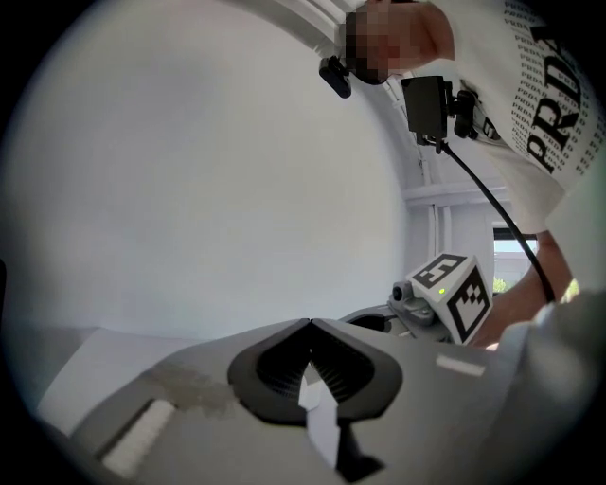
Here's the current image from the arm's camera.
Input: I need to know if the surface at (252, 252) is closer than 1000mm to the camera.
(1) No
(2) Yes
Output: 2
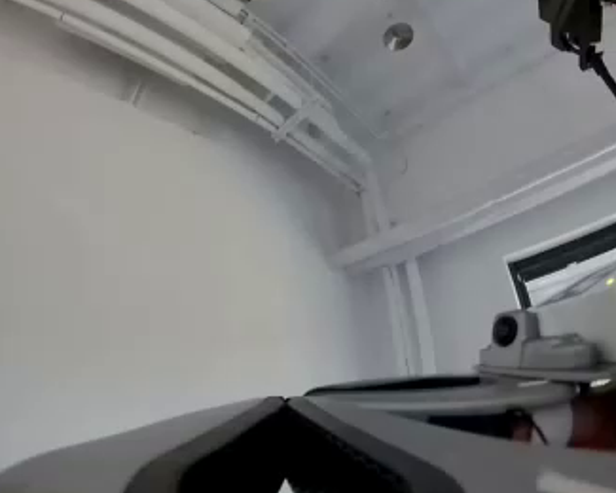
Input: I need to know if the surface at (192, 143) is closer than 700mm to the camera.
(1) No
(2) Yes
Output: 1
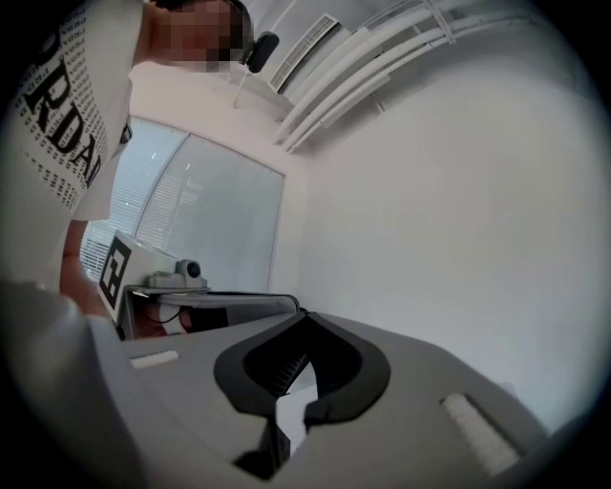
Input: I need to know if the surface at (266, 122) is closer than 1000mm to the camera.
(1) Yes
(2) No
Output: 2
